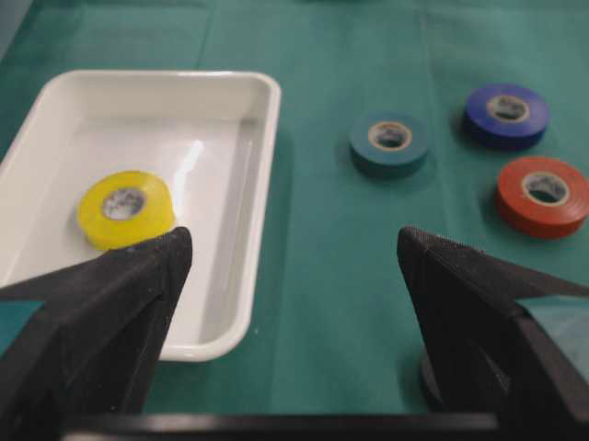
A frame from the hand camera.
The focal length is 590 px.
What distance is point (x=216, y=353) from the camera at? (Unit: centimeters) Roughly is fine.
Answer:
38 centimeters
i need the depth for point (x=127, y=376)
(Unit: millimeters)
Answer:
128 millimeters
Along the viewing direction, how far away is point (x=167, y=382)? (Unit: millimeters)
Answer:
405 millimeters
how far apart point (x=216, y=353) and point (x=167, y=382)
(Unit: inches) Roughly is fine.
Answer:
2 inches
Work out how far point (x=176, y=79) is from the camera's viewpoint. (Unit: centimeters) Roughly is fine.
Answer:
56 centimeters
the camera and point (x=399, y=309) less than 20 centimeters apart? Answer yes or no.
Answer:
no
